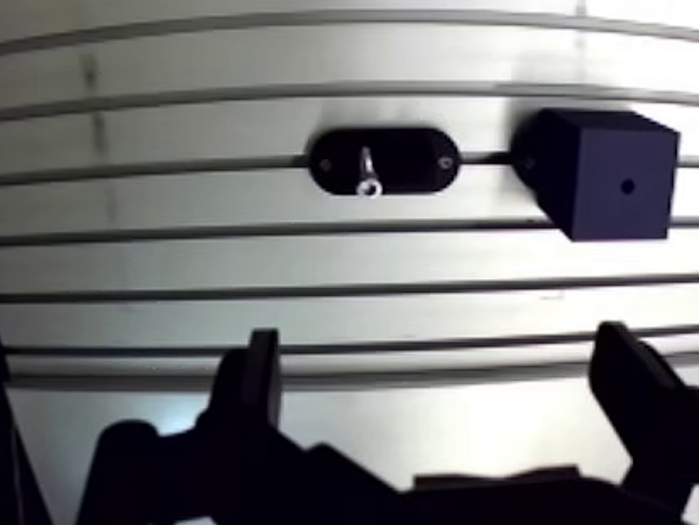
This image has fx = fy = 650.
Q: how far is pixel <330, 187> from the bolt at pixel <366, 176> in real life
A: ~4.4 centimetres
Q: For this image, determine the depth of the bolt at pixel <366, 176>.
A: ~40.5 centimetres
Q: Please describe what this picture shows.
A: A dark gripper is positioned over a grooved metallic surface on which a dark rounded plate with a small metal pin and a dark box-shaped block with a hole are mounted.
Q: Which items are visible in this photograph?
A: Gripper, slotted metal surface, rounded black plate, metal pin, dark block
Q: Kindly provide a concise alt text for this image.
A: Robot gripper facing fixtures on a slotted metal surface
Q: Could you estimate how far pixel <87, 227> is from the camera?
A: ~46.1 centimetres
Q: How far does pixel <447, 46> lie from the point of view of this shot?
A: ~42.2 centimetres
